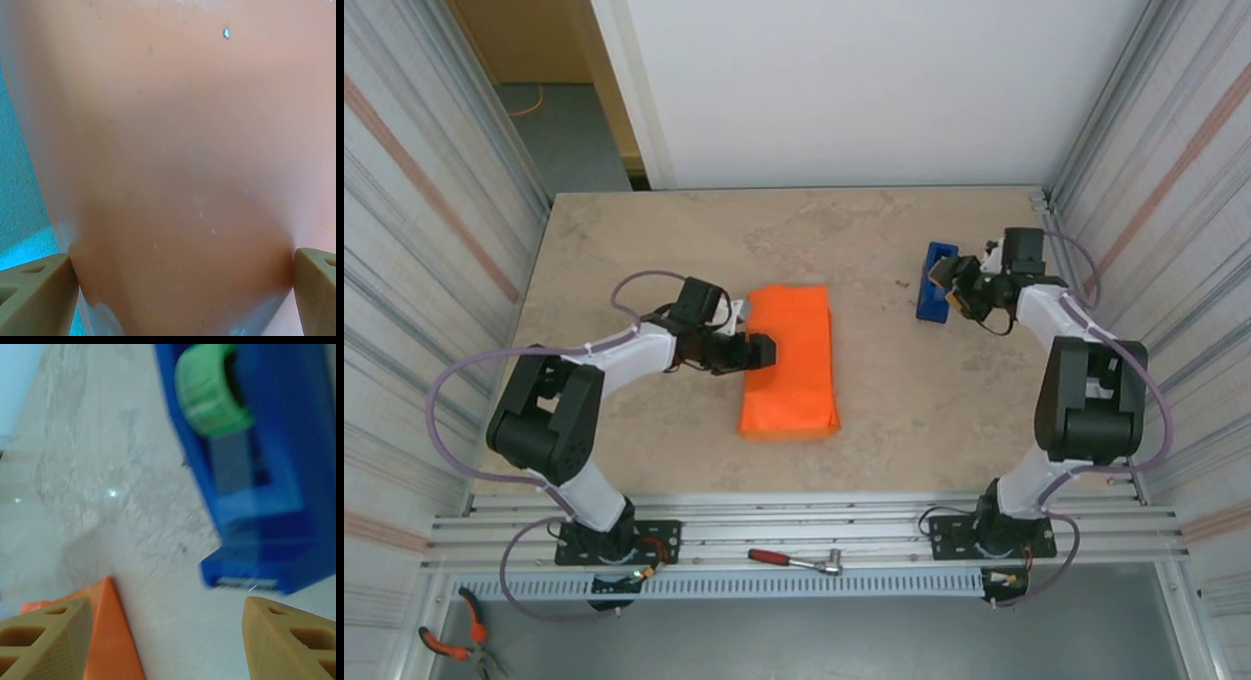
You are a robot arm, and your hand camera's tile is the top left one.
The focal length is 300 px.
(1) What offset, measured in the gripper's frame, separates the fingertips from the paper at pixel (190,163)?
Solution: 0.2 cm to the right, 3.6 cm up, 0.0 cm back
